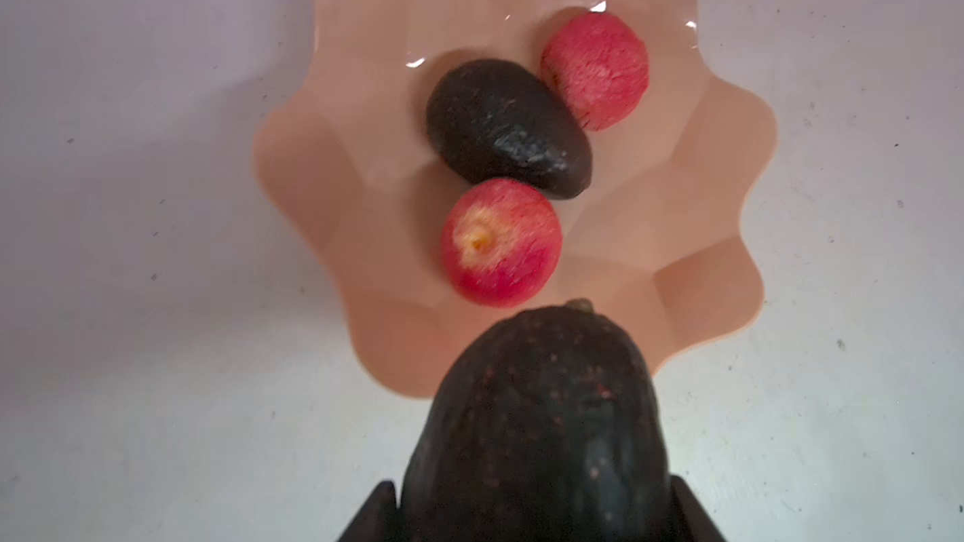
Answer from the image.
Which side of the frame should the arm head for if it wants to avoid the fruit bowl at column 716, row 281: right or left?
left
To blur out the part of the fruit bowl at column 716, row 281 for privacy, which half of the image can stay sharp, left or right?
left
